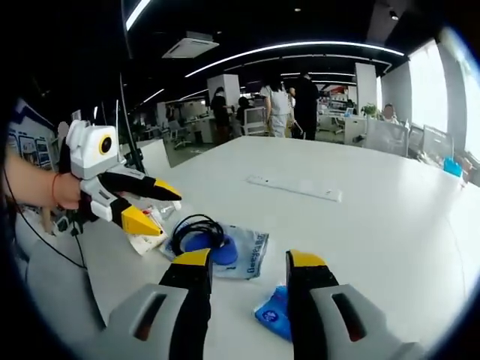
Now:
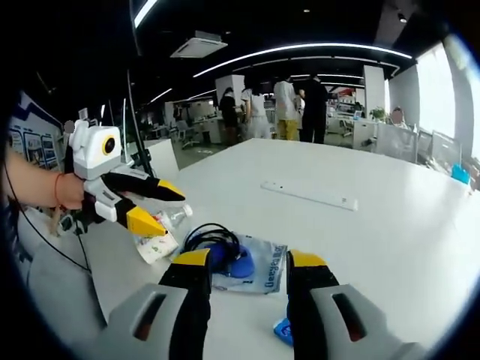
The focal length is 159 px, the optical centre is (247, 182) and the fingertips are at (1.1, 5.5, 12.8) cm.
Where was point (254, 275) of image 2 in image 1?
[237, 262]
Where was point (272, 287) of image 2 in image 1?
[253, 272]
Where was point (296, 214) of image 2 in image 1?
[281, 205]
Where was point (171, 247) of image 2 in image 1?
[160, 238]
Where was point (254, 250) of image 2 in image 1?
[238, 239]
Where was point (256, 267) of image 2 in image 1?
[239, 254]
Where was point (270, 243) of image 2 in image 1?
[252, 232]
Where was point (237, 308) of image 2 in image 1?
[220, 293]
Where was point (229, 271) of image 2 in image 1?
[214, 258]
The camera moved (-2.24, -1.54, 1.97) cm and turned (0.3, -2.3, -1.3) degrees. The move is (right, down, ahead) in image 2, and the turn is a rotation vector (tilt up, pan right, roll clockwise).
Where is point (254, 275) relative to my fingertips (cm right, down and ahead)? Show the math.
In image 1: (237, 262)
Lens distortion: too large to triangulate
Depth ≈ 23.3 cm
Right of the camera ≈ 1.2 cm
Down from the camera ≈ 15.6 cm
From the fingertips = (right, down, depth) - fingertips = (1.2, 15.6, 23.3) - (1.1, 5.5, 12.8) = (0.1, 10.1, 10.5) cm
Is that point where the fingertips would close? no
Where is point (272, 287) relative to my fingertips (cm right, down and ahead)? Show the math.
In image 1: (253, 272)
Lens distortion: too large to triangulate
Depth ≈ 20.0 cm
Right of the camera ≈ 3.8 cm
Down from the camera ≈ 16.0 cm
From the fingertips = (right, down, depth) - fingertips = (3.8, 16.0, 20.0) - (1.1, 5.5, 12.8) = (2.7, 10.5, 7.2) cm
Is that point where the fingertips would close? no
